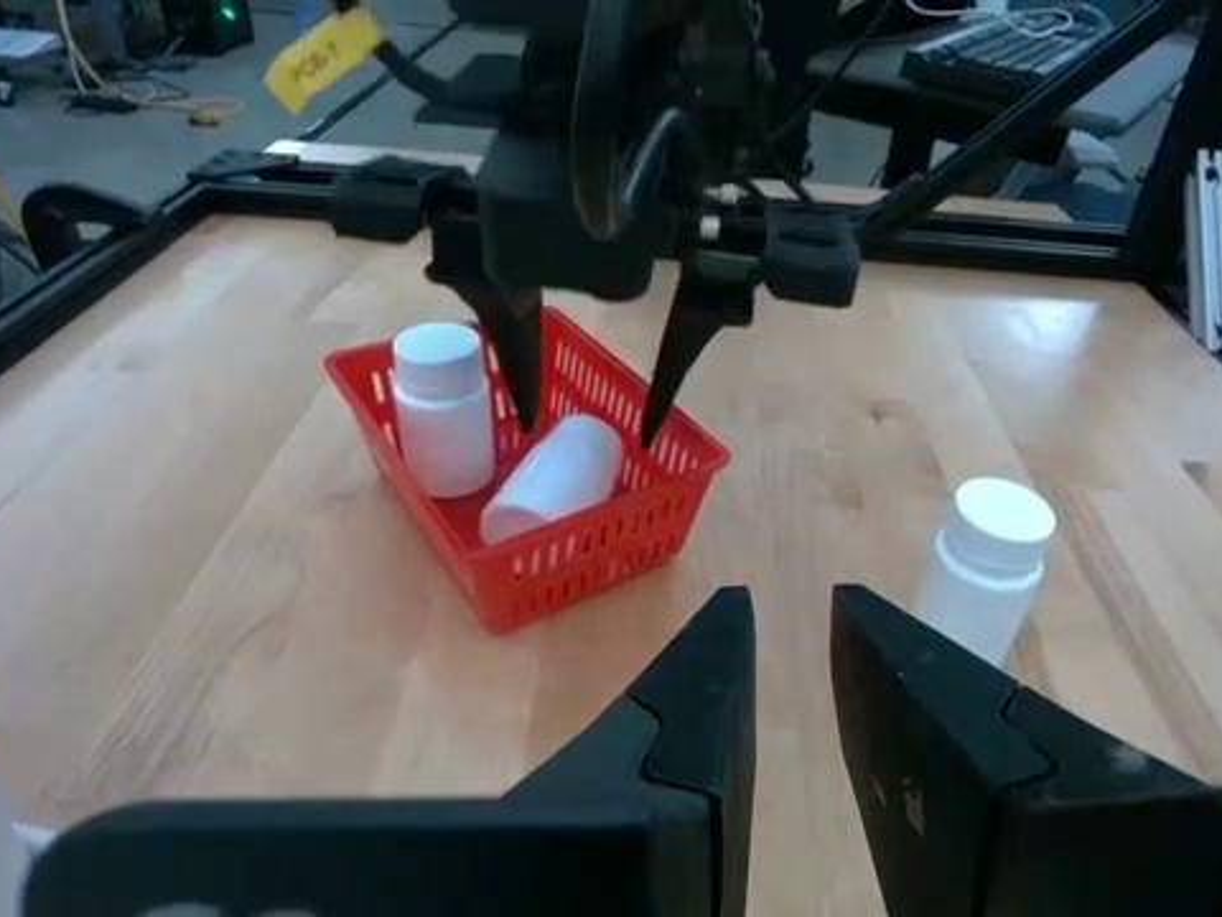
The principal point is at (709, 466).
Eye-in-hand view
1. Using the camera axes x right, y down, z forward, what are the x, y, z coordinates of the bottle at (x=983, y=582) in cm?
[9.5, 4.0, 28.6]
